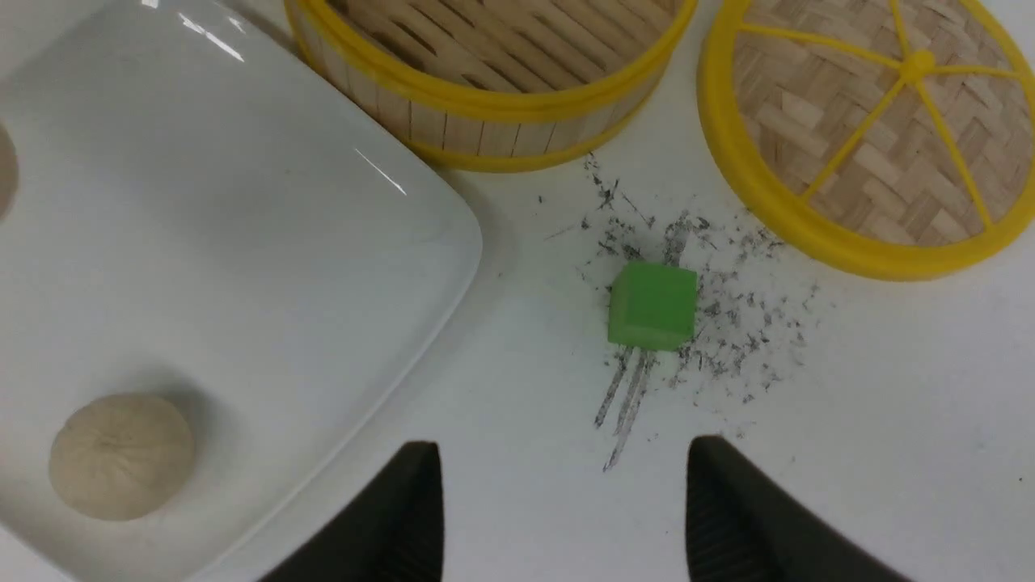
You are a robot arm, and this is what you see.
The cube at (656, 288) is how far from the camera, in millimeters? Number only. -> 359
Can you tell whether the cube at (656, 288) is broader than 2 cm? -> yes
